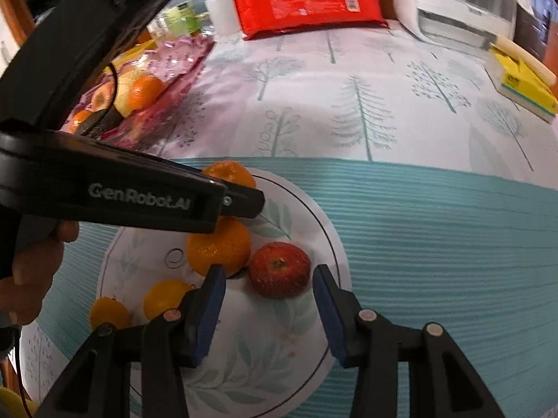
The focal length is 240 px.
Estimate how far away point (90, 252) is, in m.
0.185
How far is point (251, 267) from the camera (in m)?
0.128
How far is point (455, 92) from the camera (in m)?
0.204
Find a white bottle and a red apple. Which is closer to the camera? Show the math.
White bottle: pixel (221, 16), depth ~ 40.0 cm
Red apple: pixel (279, 270), depth ~ 11.9 cm
Compare the depths: 11.9 < 40.0
Closer to the camera: red apple
